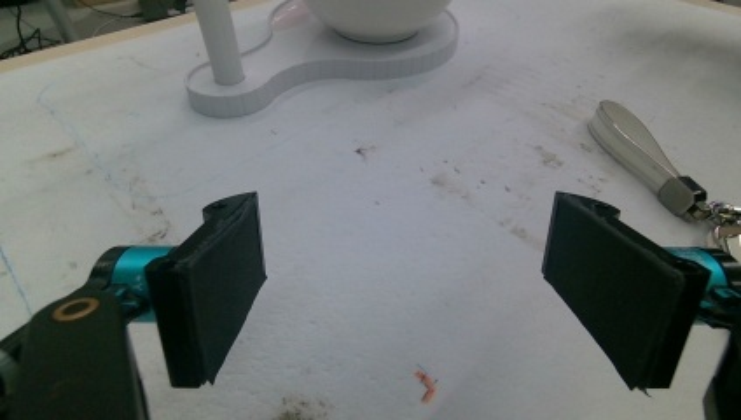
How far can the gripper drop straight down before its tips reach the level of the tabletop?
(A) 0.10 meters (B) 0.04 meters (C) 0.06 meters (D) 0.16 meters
C
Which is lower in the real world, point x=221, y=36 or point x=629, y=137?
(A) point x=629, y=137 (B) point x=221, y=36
A
